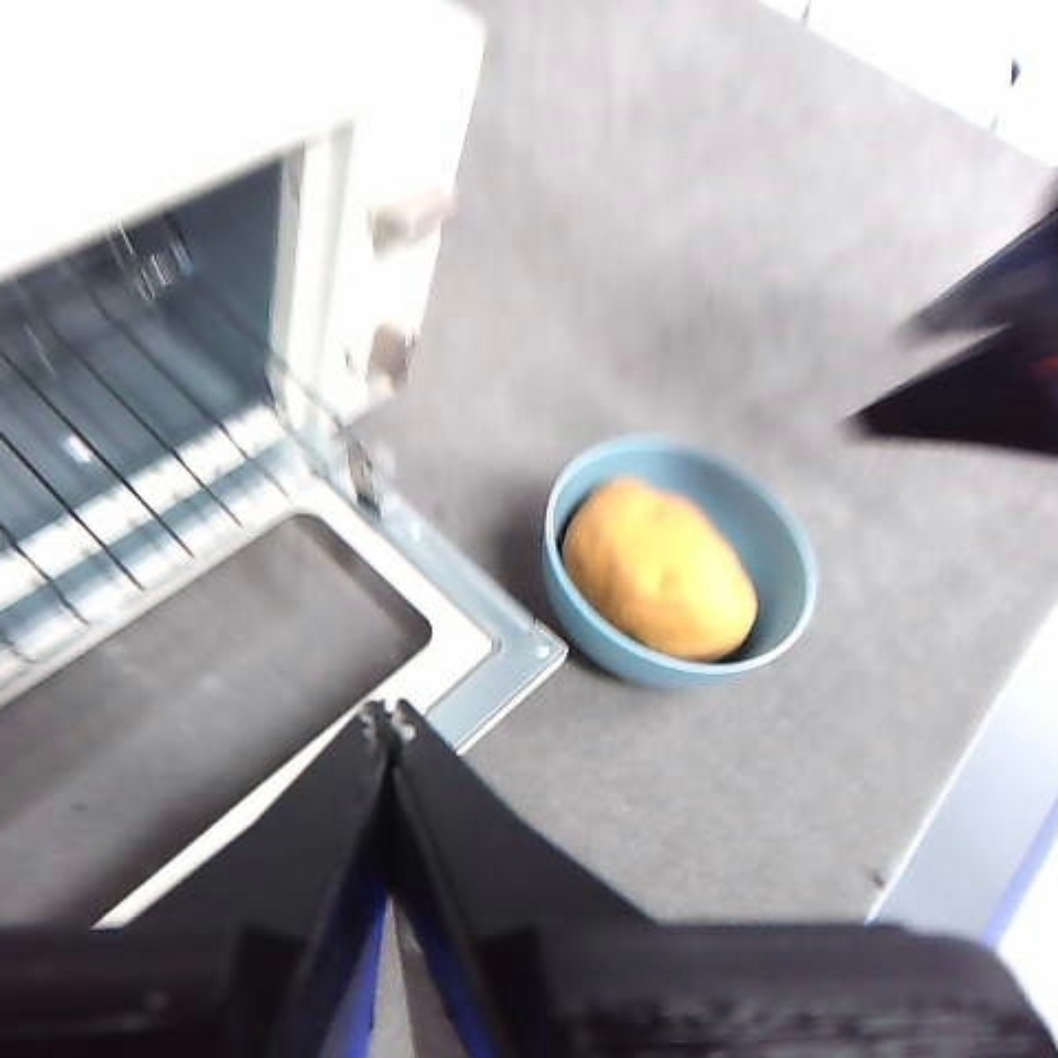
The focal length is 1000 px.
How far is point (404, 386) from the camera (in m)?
0.56
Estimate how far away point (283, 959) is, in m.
0.07
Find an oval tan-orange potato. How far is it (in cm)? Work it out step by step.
Location: (646, 556)
Edges: (588, 498), (738, 647)
Apparent span = √((738 − 588)² + (647 − 498)²) = 211 px
Real span ≈ 9.2 cm
Distance from the camera = focal length × real span ÷ apparent span = 1000 × 9.2 ÷ 211 = 43.6 cm
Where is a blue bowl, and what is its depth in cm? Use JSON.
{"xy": [763, 534], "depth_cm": 46.8}
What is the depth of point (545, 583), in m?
0.45
